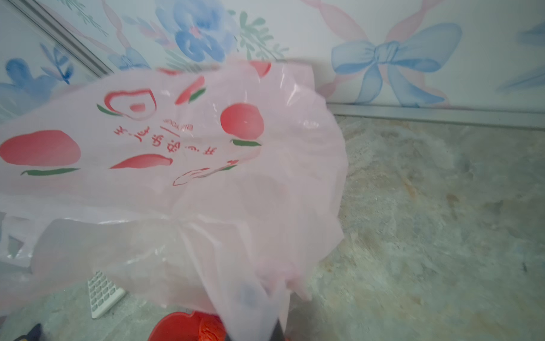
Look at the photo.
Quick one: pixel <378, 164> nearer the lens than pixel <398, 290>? no
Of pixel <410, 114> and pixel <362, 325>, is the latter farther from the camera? no
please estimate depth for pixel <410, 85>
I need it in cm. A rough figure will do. 32
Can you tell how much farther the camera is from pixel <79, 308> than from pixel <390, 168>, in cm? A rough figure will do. 5
